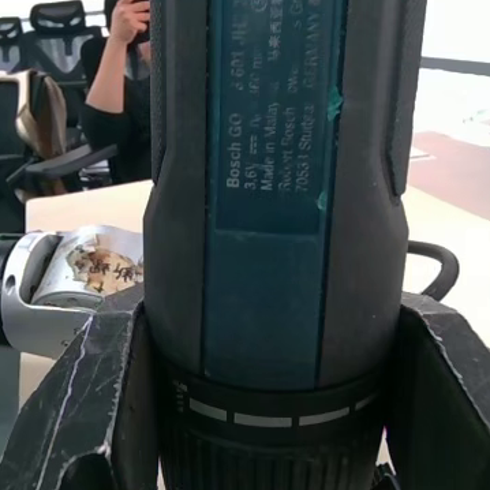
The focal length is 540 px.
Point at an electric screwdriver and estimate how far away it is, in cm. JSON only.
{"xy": [288, 17], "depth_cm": 6.0}
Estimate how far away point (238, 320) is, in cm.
6.8
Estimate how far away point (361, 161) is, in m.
0.06
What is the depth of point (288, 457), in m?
0.07
